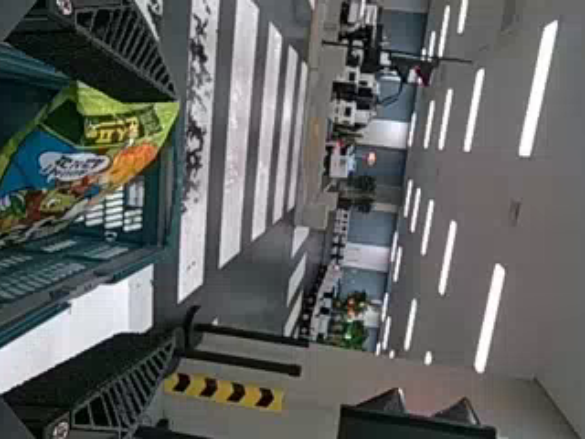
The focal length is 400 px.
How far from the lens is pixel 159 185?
50.2 cm

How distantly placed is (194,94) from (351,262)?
1301.5cm

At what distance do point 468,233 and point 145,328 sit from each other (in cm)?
455.8

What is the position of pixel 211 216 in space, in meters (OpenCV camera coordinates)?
(-0.615, -0.021, 3.103)

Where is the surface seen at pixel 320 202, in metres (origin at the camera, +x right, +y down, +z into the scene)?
(0.576, -0.344, 7.854)

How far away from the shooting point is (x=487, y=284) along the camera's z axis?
4363 millimetres

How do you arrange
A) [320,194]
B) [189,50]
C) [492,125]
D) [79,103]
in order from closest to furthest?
1. [79,103]
2. [189,50]
3. [492,125]
4. [320,194]

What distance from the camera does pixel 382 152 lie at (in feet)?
45.746

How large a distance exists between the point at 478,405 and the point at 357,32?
24.013ft

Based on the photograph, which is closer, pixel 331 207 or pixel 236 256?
pixel 236 256

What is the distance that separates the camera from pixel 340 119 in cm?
891.9

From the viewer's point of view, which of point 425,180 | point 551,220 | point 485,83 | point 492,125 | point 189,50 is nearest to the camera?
point 189,50

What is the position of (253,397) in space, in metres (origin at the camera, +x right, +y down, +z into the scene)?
(-0.249, 1.153, 2.586)

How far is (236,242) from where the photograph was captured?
3.826m

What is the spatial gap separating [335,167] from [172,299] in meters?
6.892

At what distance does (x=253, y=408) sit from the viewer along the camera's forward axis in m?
2.610

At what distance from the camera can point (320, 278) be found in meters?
12.110

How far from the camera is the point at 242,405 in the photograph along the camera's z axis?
2.585 m

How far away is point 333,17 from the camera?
6.553m

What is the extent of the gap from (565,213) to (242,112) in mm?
2745

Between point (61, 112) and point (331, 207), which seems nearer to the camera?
point (61, 112)

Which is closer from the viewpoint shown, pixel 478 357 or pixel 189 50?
pixel 189 50

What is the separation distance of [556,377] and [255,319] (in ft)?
10.754
